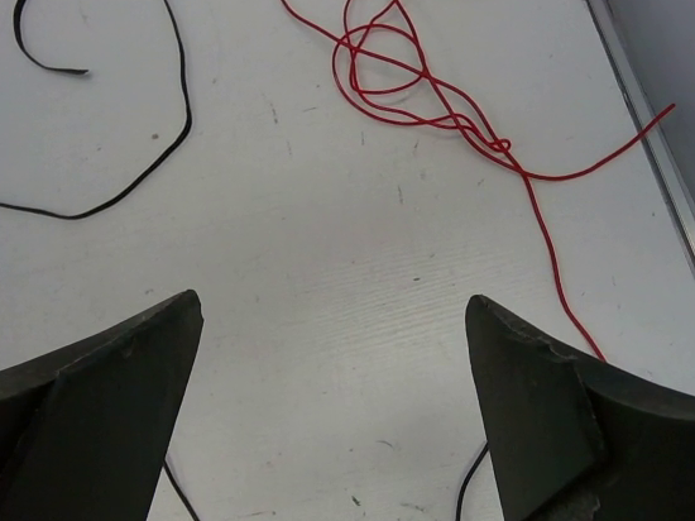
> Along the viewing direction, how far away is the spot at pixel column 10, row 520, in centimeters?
roughly 7.1 cm
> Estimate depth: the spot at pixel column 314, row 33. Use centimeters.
roughly 44.1 cm
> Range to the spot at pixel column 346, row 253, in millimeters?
roughly 396 mm
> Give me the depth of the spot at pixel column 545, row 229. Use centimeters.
roughly 37.1 cm
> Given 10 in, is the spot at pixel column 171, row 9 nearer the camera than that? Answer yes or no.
no
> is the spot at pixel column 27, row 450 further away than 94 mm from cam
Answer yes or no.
no
